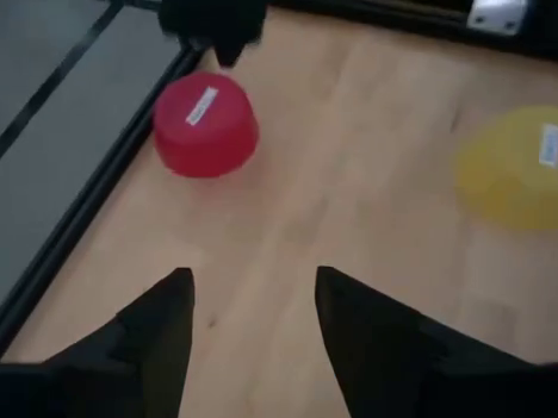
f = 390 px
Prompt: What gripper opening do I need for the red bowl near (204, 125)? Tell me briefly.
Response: 11 cm, roughly.

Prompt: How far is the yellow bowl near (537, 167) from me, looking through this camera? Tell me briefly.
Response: Roughly 32 cm.

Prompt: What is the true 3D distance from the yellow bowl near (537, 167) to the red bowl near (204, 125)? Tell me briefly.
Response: Straight line: 30 cm.

